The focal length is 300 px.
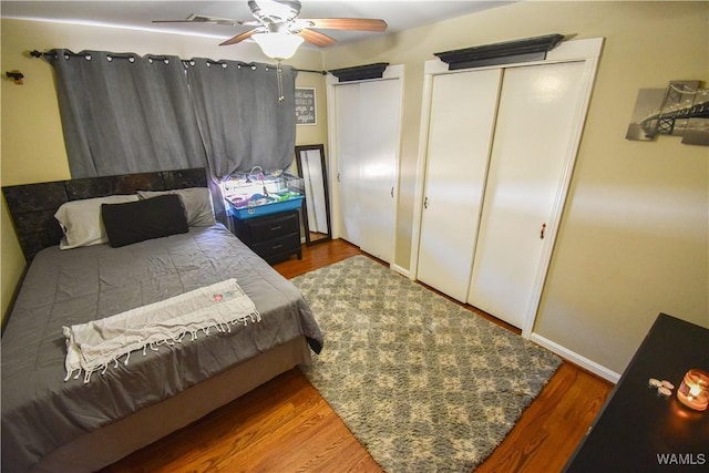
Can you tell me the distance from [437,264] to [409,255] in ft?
1.15

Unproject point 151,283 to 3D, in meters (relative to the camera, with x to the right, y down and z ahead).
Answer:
(-1.28, 0.29, 1.93)

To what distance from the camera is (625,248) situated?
1.75 meters

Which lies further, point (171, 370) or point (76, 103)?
point (76, 103)

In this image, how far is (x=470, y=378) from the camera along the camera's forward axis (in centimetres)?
199

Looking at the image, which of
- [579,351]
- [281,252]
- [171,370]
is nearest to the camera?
[171,370]

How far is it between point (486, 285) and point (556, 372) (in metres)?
0.77

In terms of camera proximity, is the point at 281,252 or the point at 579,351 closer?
the point at 579,351

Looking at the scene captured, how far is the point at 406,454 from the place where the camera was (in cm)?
156

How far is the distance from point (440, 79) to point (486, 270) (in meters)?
1.61

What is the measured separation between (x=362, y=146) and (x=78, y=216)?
2.60 metres

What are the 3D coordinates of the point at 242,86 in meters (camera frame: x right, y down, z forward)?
(-1.11, -1.48, 3.01)

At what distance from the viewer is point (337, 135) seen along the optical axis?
3.66 meters

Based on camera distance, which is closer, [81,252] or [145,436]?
[145,436]

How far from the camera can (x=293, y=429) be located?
5.64 ft

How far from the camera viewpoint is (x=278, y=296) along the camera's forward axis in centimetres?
179

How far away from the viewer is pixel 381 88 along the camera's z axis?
2939mm

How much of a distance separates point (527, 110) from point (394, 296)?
5.96 ft

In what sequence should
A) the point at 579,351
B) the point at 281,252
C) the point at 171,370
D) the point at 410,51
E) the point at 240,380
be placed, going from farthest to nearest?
the point at 281,252
the point at 410,51
the point at 579,351
the point at 240,380
the point at 171,370

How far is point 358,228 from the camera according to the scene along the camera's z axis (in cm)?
383

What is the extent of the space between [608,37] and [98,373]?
2.94 metres

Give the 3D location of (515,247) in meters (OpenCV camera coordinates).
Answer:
(1.22, 0.08, 2.30)

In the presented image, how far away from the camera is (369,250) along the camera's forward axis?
374 cm
